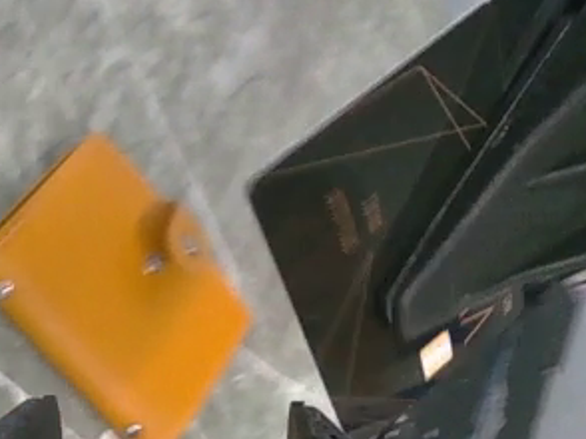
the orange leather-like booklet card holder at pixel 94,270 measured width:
10.3 centimetres.
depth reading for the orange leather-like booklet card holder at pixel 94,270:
31.7 centimetres.
